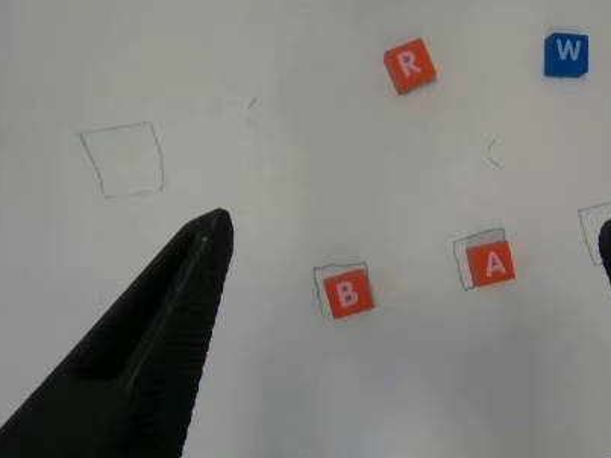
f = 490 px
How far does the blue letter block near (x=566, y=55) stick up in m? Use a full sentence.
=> The blue letter block near (x=566, y=55) rises 0.017 m from the tabletop.
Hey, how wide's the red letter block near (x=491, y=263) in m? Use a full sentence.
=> To grasp the red letter block near (x=491, y=263), the gripper must open about 0.032 m.
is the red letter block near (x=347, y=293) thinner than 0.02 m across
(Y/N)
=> N
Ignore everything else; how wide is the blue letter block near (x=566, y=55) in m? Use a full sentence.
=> A grasp on the blue letter block near (x=566, y=55) requires a jaw opening of about 0.033 m.
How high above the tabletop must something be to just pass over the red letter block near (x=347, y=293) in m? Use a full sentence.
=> Measured up from the tabletop, the highest point of the red letter block near (x=347, y=293) is at 0.015 m.
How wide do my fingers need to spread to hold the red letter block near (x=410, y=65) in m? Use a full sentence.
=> The physical width of the red letter block near (x=410, y=65) comes out to 0.031 m.
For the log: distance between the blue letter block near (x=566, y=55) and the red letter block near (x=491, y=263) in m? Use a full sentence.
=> Measured in 3D, the distance from the blue letter block near (x=566, y=55) to the red letter block near (x=491, y=263) is 0.172 m.
